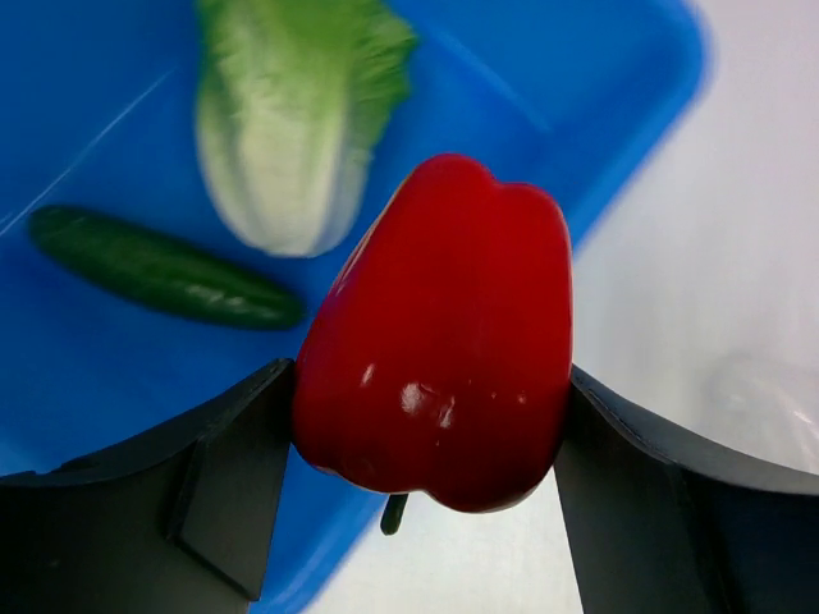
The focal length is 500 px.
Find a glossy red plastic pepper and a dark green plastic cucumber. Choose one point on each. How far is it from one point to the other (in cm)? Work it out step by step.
Glossy red plastic pepper: pixel (442, 340), depth: about 10.9 cm
Dark green plastic cucumber: pixel (160, 269), depth: about 29.3 cm
Gap across the image: about 15.9 cm
Depth gap = 29.3 - 10.9 = 18.4 cm
Straight-line distance = sqrt(gap across the image^2 + depth gap^2) = sqrt(15.9^2 + 18.4^2) = 24.3 cm
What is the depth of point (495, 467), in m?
0.11
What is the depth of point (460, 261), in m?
0.11
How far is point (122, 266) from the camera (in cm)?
29.0
